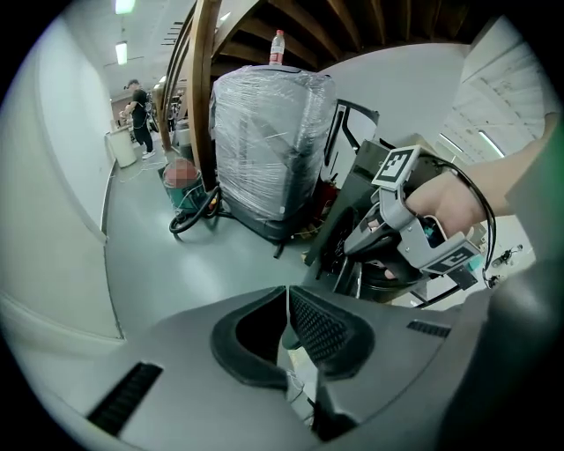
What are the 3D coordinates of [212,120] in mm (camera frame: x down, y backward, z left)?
(-708, -720, 491)

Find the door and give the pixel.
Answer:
(335, 233)

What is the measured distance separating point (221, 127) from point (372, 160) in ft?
2.63

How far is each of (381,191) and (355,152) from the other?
1.20 m

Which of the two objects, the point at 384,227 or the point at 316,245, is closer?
the point at 384,227

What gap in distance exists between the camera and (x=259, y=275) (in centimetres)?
83.4

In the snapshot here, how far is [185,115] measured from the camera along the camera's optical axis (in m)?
1.14

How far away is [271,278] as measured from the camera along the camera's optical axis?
32.77 inches

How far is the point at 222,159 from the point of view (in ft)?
2.61

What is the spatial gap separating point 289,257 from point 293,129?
0.81 meters

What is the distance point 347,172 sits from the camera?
1173 mm

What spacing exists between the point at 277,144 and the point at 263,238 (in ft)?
2.26

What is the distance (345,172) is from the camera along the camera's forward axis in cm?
118.8

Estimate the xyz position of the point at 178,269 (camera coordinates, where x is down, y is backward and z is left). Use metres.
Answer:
(0.326, -0.732, 0.713)

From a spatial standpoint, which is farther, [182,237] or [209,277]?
[182,237]

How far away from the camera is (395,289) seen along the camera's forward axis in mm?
526

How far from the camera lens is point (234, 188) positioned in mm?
870

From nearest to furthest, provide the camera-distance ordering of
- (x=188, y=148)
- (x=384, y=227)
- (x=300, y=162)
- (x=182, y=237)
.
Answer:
1. (x=384, y=227)
2. (x=300, y=162)
3. (x=182, y=237)
4. (x=188, y=148)
